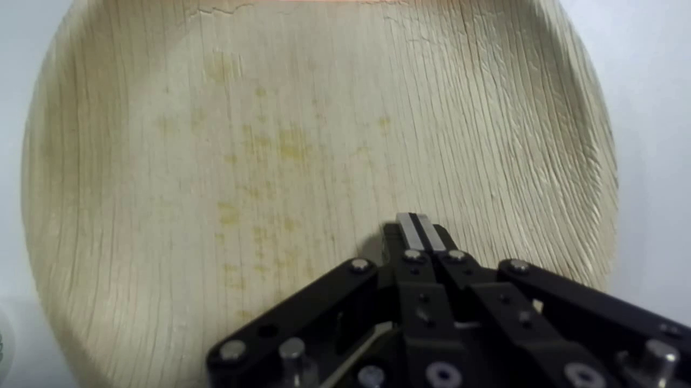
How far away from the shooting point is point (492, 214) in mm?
175

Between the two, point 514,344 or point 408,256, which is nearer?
point 514,344

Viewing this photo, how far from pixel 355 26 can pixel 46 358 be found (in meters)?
0.215

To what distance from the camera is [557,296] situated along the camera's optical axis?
0.111 m

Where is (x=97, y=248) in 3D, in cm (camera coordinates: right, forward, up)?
(-11.0, 17.6, -2.3)

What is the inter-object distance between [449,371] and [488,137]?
12.8cm

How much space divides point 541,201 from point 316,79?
114 millimetres

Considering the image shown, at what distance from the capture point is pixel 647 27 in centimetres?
19.2

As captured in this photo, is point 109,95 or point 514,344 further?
point 109,95

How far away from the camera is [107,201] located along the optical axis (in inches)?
7.06

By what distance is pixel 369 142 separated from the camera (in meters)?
0.181

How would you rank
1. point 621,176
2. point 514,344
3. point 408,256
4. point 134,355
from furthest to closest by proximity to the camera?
point 621,176
point 134,355
point 408,256
point 514,344

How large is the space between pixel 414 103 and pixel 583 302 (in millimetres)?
109

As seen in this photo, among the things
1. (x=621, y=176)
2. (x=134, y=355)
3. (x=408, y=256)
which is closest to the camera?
(x=408, y=256)

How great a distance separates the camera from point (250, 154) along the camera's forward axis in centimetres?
18.1

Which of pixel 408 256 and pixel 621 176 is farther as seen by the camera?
pixel 621 176

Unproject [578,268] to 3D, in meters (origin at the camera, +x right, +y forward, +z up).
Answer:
(0.096, 0.164, -0.030)

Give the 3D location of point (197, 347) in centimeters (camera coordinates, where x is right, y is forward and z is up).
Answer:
(-6.5, 17.3, -6.6)

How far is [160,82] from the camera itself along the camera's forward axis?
0.608ft

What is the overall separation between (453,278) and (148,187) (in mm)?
142

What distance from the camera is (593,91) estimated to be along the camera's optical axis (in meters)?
0.166

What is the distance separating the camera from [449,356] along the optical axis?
3.10 inches

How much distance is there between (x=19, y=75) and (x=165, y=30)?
7.8cm
